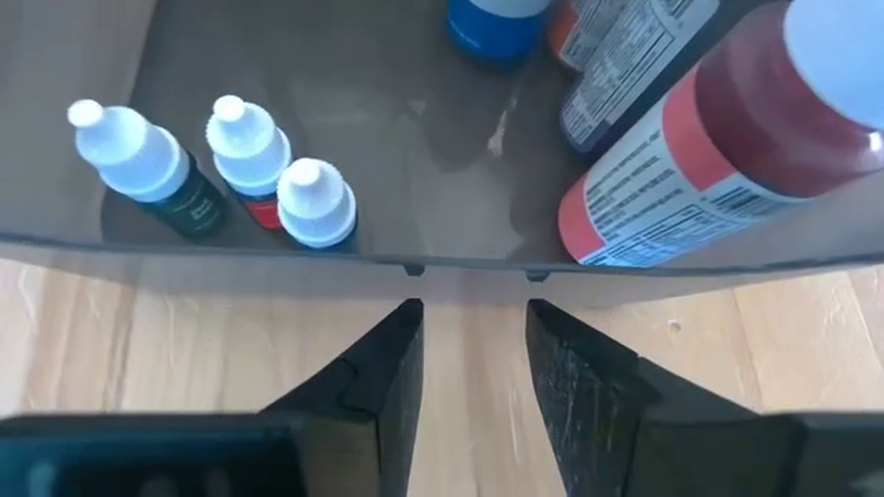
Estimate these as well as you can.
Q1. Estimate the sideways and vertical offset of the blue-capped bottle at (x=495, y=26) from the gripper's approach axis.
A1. right 0.7 cm / up 7.2 cm

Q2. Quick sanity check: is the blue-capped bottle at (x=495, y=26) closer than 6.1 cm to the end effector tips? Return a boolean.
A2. false

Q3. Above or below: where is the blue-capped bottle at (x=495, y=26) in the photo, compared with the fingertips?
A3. above

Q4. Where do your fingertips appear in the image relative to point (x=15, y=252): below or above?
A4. below

